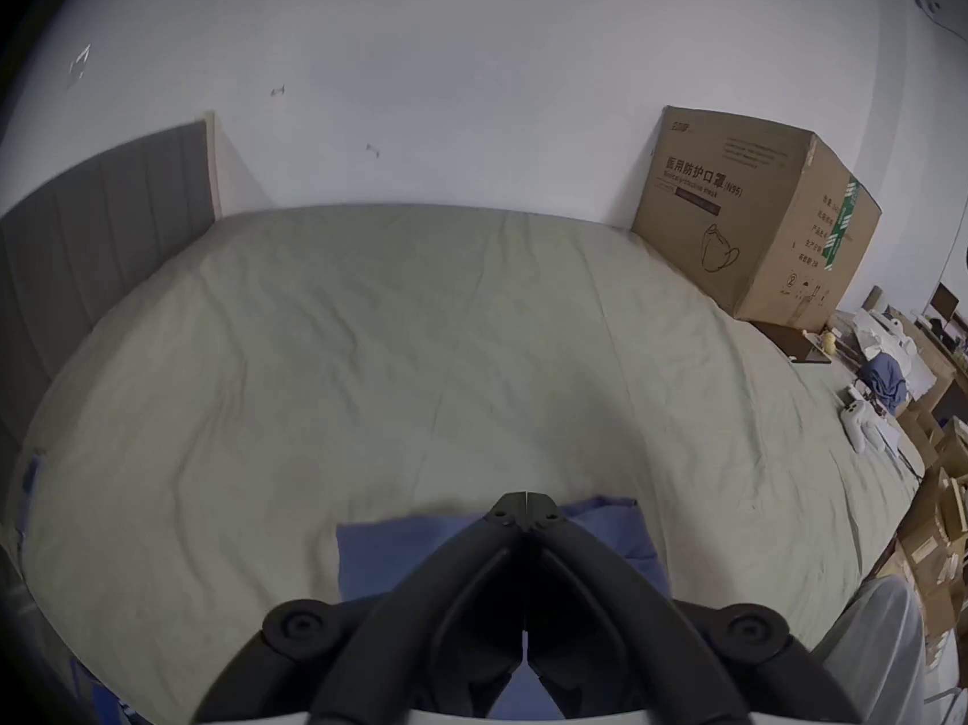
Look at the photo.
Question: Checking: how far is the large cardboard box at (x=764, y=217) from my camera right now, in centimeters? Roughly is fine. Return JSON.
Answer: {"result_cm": 58}

